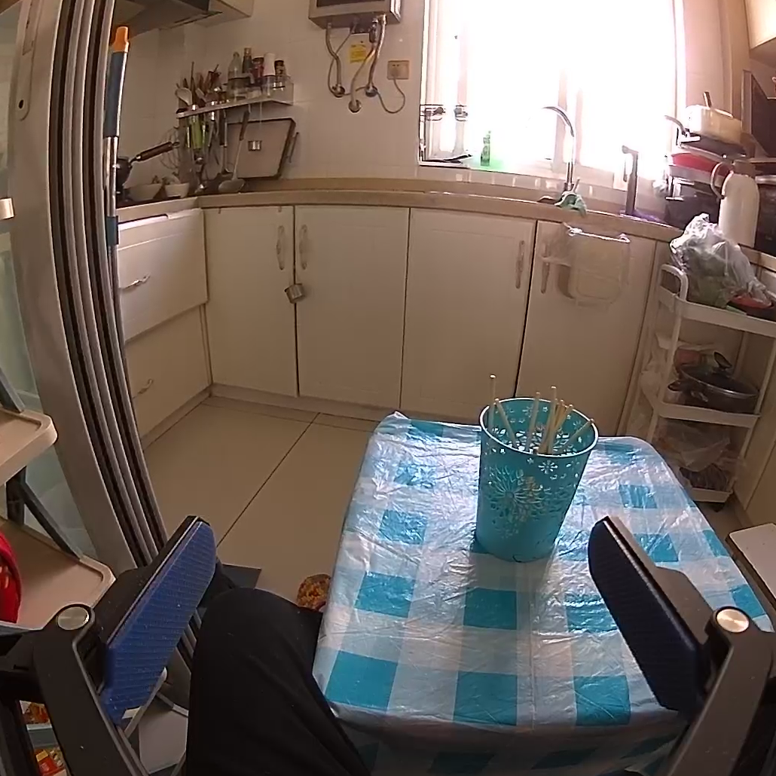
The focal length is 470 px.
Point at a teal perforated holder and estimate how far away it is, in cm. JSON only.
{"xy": [529, 485], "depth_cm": 44.9}
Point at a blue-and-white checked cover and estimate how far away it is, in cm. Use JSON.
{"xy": [478, 624], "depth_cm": 41.9}
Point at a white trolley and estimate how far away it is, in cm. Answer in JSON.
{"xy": [711, 414], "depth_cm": 106.1}
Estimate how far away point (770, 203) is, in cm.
113.7
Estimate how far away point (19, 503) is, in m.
0.349
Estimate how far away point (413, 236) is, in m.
1.315
